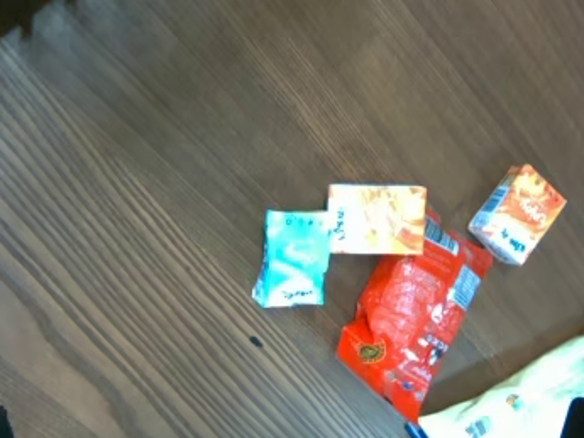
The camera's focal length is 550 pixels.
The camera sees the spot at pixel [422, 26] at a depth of 45.5 centimeters.
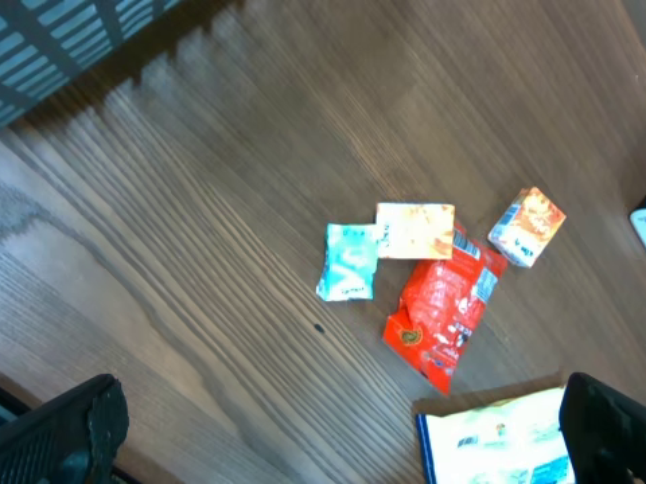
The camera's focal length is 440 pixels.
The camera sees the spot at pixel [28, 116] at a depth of 34.5 centimeters.
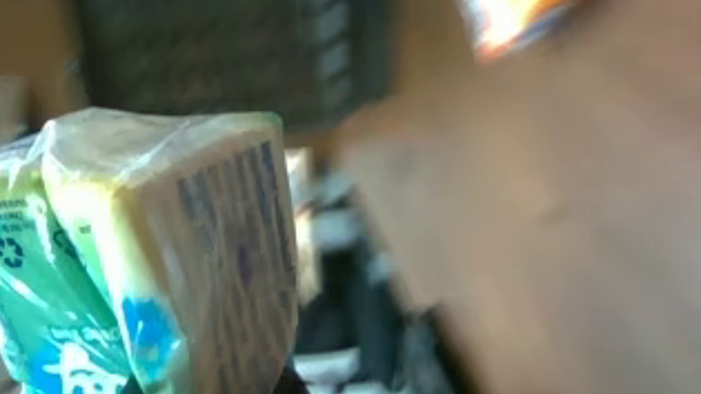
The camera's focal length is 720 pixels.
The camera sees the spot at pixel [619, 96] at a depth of 33.1 centimeters.
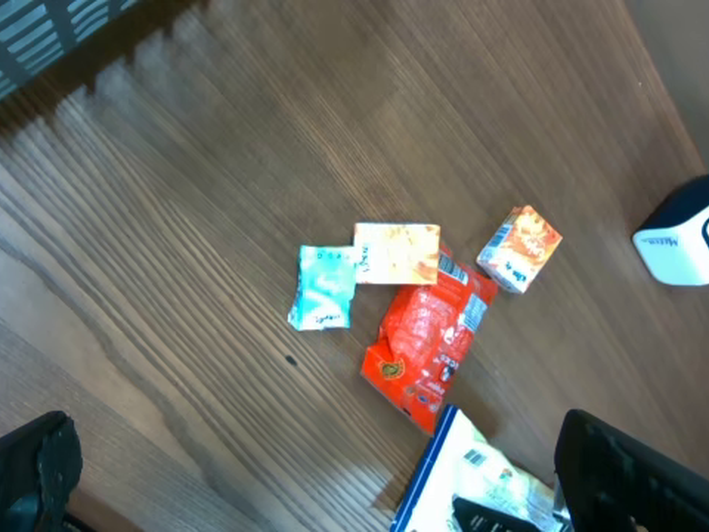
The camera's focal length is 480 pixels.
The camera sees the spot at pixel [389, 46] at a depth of 43.3 centimeters.
